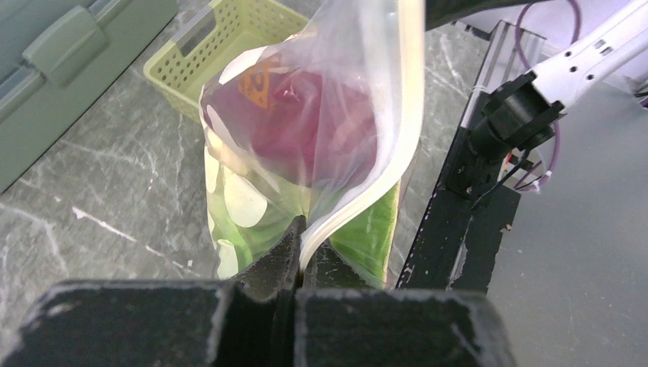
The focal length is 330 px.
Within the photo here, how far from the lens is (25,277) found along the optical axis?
0.401 m

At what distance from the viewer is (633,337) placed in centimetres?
45.1

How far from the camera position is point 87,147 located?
1.533ft

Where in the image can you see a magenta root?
(306, 130)

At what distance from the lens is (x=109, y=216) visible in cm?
43.7

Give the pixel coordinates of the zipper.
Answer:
(336, 224)

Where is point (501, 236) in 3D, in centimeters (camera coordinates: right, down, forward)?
(26.2, 7.5, 48.0)

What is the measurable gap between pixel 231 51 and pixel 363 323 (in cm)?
58.7

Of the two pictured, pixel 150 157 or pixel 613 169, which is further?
pixel 613 169

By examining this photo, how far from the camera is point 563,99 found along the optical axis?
374 millimetres

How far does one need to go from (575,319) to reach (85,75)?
2.462ft

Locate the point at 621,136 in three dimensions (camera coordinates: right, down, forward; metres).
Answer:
(0.525, -0.086, 0.573)

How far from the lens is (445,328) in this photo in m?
0.032

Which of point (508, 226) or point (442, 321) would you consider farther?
point (508, 226)

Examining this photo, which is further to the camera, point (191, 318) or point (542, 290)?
point (542, 290)

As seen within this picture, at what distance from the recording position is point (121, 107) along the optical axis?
49.4 centimetres

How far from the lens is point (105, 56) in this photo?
18.01 inches

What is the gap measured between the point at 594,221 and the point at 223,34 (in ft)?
2.140

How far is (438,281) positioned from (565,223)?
0.232 meters
